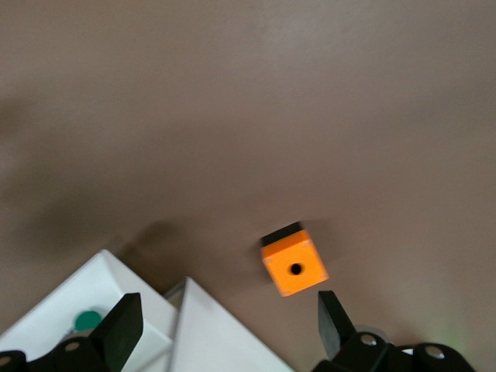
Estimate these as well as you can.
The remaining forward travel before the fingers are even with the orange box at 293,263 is 11 in.
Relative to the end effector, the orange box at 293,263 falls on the right.
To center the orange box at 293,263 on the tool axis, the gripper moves 3 in to the right and 4 in down.
